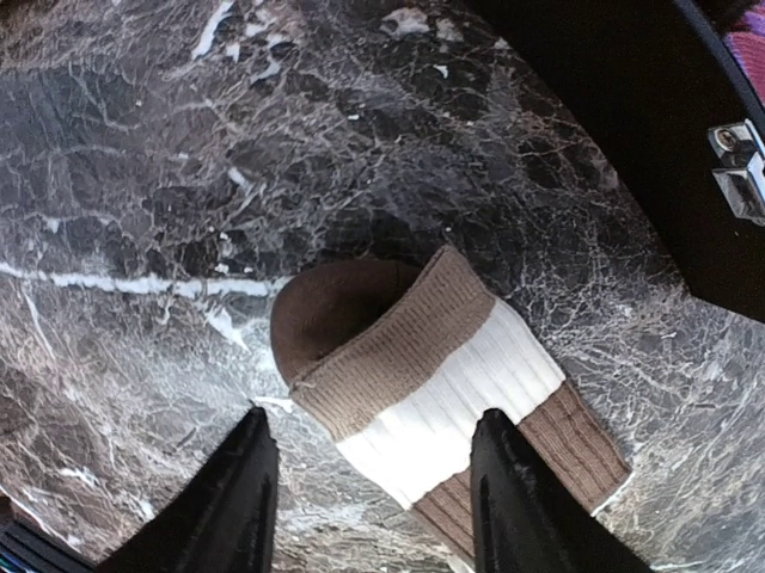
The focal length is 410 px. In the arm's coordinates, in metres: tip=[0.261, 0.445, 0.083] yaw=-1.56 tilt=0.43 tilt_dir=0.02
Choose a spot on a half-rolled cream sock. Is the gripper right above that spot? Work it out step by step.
Half-rolled cream sock: pixel (442, 352)
Spot straight below the gripper: (376, 360)
Gap right in the image ≈ 0.021 m
Gap up in the image ≈ 0.001 m
Image right, in the arm's axes = (cos(yaw), sin(yaw)) = (cos(-1.56), sin(-1.56)) = (0.011, -1.000)
Image up, in the arm's axes = (-sin(yaw), cos(yaw)) = (1.000, 0.011)
Move = gap right × image right + gap up × image up = 0.021 × (0.011, -1.000) + 0.001 × (1.000, 0.011) = (0.001, -0.021) m
New position = tip + move = (0.261, 0.445) + (0.001, -0.021) = (0.262, 0.424) m
Length of the move = √(0.001² + (-0.021)²) = 0.021 m
Lined up (within 0.02 m)? 0.021 ≥ 0.02, so no
